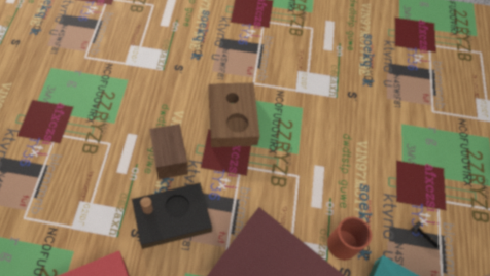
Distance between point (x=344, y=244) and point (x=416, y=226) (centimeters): 10.6
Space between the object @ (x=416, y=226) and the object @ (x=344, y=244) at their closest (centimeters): 6.3
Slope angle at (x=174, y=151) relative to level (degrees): 0
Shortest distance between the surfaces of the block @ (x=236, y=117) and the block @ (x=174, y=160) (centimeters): 3.5
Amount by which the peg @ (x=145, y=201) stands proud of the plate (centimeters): 2.3
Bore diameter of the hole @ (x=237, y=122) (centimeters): 2.7
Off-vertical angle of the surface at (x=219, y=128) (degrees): 90
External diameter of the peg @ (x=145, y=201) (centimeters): 1.2
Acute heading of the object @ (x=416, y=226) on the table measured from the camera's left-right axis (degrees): 48
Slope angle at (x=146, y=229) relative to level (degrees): 0
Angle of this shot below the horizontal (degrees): 62
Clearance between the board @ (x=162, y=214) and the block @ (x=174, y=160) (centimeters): 2.1
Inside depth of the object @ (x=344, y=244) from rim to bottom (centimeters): 4.3
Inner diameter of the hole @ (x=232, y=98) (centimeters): 1.6
